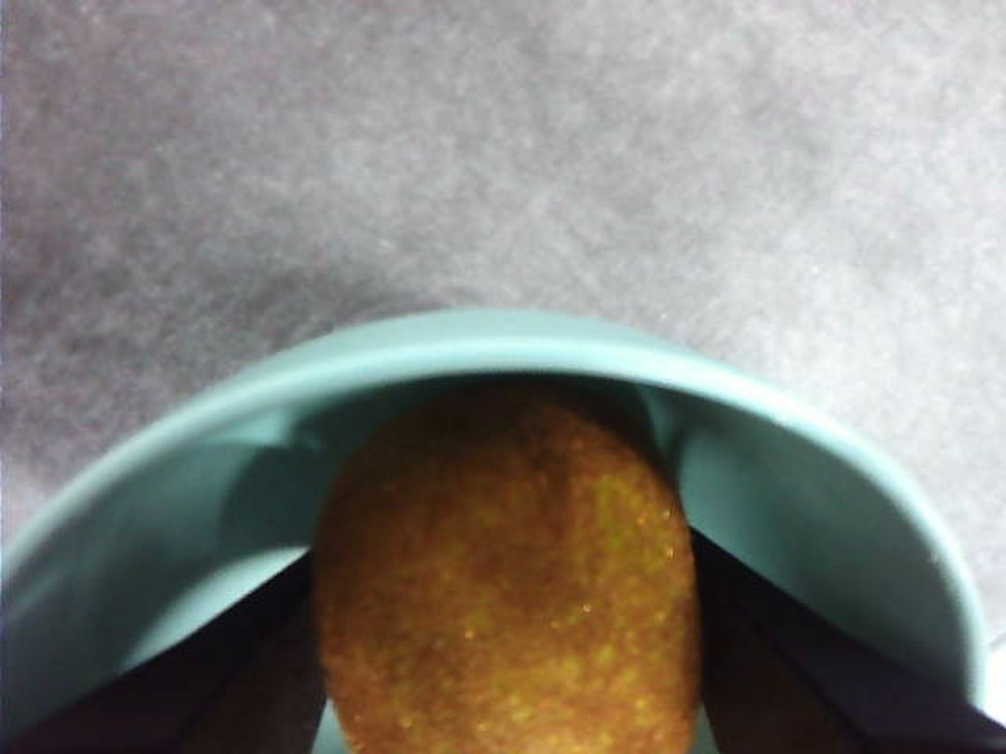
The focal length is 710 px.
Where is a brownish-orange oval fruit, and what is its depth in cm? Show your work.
Location: (508, 605)
Edge pixels: (316, 568), (692, 568)
Apparent size = 692 - 316 = 376 px
Physical size: about 5.0 cm
Distance = focal length * physical size / apparent size = 710 * 5.0 / 376 = 9.4 cm
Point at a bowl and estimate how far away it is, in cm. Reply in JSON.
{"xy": [200, 506], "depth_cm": 10.3}
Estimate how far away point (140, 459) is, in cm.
7.3
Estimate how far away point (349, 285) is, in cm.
11.7
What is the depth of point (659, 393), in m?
0.11
